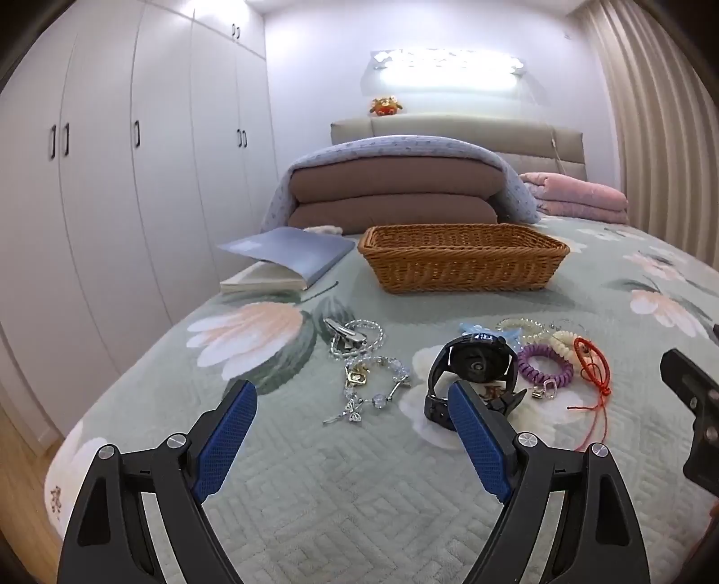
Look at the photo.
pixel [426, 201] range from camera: 27.8in.
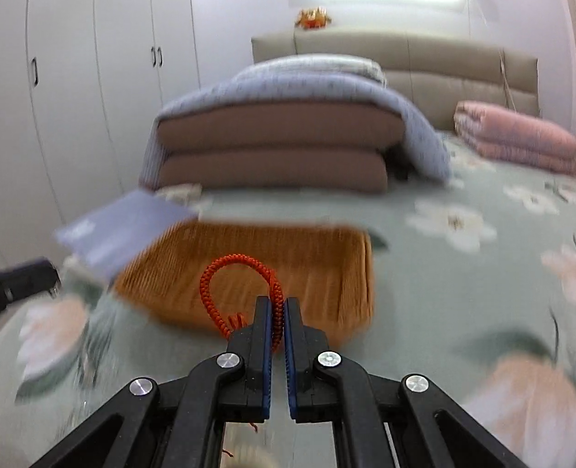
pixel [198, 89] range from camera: 72.7in.
